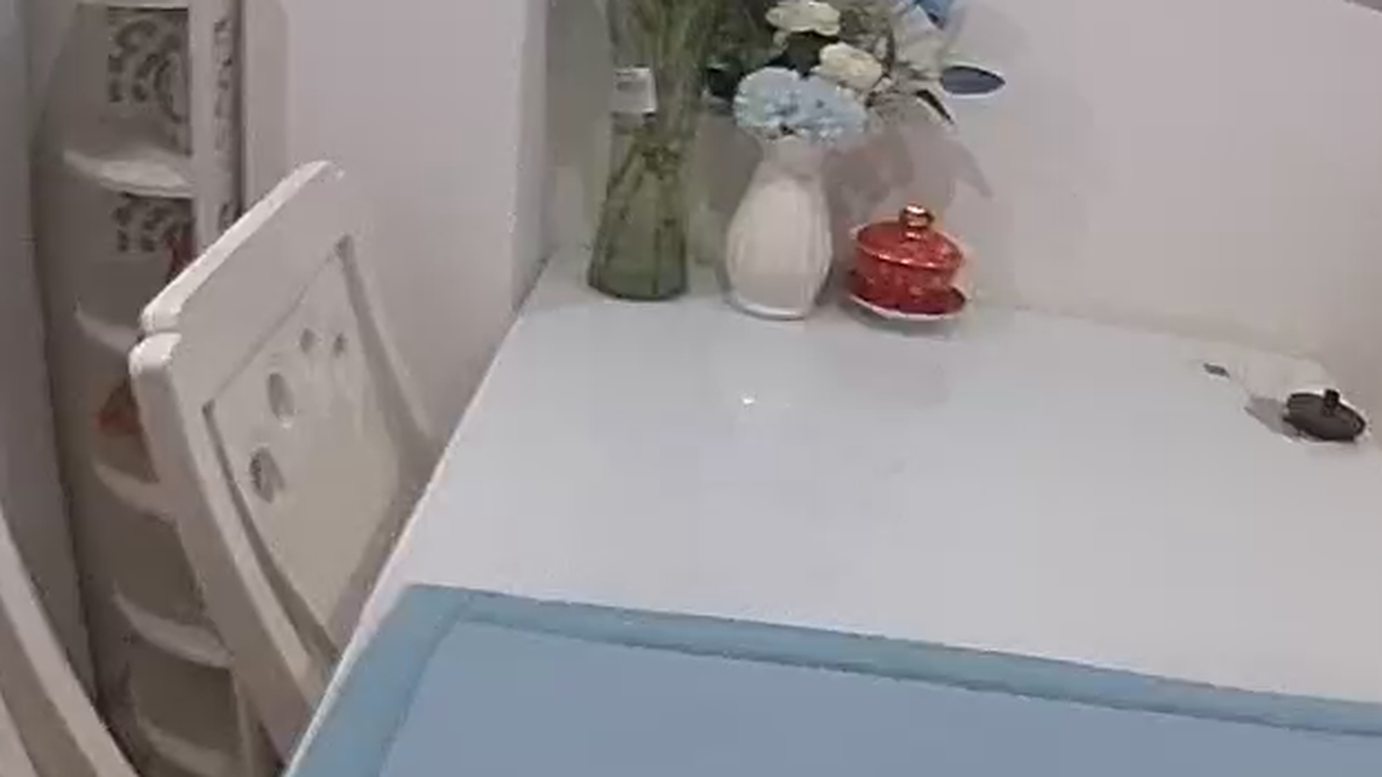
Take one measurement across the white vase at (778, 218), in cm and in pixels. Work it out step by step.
Real size ~ 15.9 cm
Opposite edges: (778, 138), (778, 317)
Apparent size = 317 - 138 = 179 px
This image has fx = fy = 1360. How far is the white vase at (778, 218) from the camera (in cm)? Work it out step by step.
Depth = focal length * real size / apparent size = 1360 * 15.9 / 179 = 120.8 cm
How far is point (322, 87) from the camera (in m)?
1.04
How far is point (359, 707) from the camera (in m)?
0.67
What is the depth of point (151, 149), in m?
1.15
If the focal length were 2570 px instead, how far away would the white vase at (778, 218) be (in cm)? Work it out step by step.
Depth = focal length * real size / apparent size = 2570 * 15.9 / 179 = 228.3 cm
